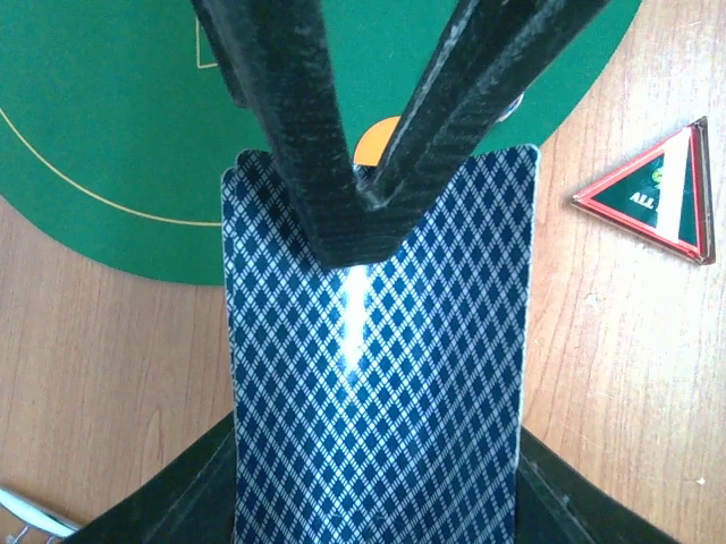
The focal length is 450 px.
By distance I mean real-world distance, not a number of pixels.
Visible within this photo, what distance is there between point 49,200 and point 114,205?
0.05 m

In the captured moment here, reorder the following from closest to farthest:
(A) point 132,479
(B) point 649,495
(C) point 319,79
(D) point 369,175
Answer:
(C) point 319,79 → (D) point 369,175 → (B) point 649,495 → (A) point 132,479

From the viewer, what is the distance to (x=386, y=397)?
0.08 m

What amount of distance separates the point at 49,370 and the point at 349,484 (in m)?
0.28

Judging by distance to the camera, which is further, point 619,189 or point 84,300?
point 84,300

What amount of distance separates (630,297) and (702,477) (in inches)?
3.49

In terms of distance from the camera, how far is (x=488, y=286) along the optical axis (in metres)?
0.08

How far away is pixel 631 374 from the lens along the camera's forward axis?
21.3 cm

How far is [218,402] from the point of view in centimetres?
25.3

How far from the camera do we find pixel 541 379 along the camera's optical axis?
22.0cm

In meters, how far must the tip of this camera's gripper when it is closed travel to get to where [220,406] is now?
0.18

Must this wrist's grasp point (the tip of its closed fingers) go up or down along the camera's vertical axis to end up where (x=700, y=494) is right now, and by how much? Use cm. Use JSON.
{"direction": "down", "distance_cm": 6.8}

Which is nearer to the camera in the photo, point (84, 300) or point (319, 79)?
point (319, 79)

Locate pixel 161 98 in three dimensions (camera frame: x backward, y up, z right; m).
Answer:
(-0.266, 0.106, -0.120)

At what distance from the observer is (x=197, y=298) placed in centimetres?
25.9

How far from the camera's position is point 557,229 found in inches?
8.74

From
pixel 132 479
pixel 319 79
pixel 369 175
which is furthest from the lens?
pixel 132 479

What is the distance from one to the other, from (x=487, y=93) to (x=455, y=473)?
0.207 feet

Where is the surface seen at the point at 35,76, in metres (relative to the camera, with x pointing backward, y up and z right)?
(-0.285, 0.128, -0.210)

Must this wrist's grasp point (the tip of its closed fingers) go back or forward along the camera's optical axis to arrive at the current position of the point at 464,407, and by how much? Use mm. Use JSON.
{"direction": "back", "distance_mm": 17}

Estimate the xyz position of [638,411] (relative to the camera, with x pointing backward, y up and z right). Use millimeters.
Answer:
(-211, -67, 134)

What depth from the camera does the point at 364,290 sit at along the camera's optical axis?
0.267 feet

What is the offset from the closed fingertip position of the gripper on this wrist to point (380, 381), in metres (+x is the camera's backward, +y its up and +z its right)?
(0.013, 0.015, 0.003)

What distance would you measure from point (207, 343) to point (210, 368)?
14 millimetres

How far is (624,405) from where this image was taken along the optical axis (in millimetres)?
213

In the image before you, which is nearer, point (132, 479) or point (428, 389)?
point (428, 389)

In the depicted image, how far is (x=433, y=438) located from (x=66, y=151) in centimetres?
30.0
